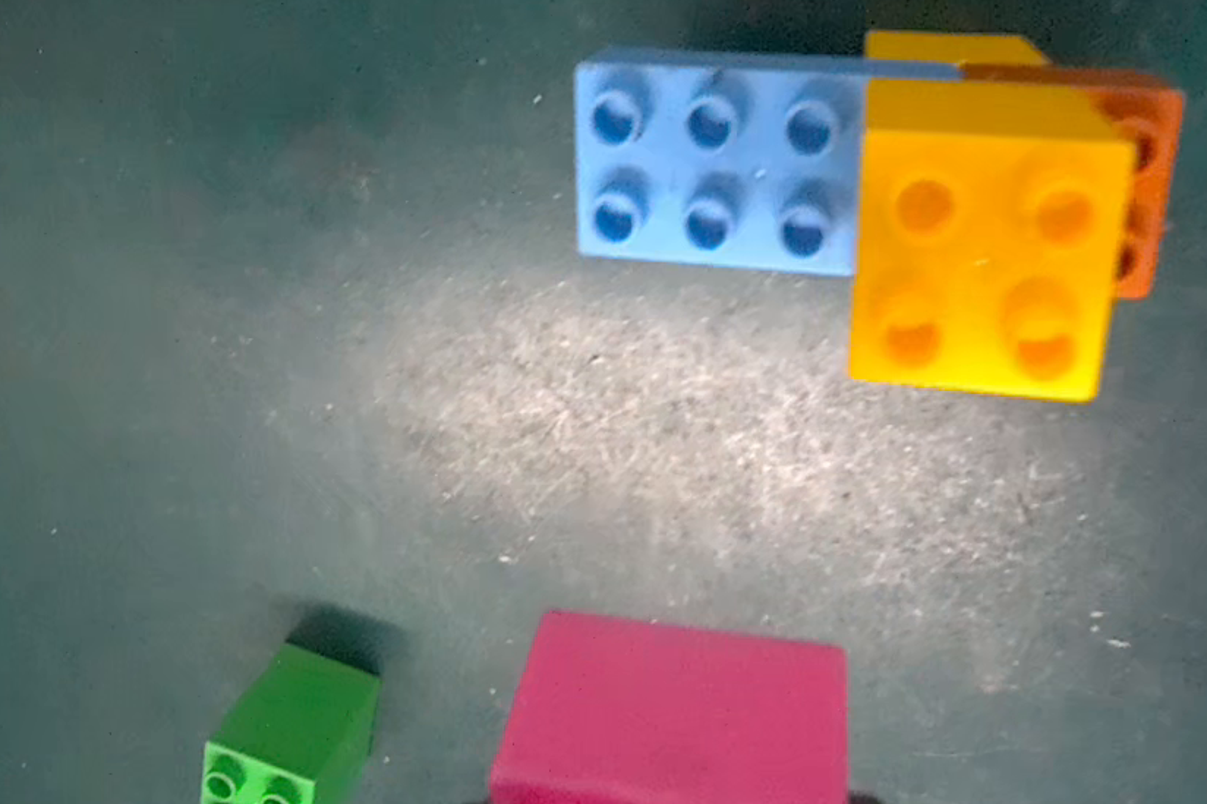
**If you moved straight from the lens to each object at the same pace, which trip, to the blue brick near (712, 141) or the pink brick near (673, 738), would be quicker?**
the pink brick

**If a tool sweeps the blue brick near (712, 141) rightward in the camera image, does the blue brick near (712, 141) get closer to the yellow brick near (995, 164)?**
yes

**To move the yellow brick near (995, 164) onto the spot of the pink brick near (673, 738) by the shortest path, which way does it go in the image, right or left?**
left

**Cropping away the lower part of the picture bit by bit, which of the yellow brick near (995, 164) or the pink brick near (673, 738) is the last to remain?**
the yellow brick

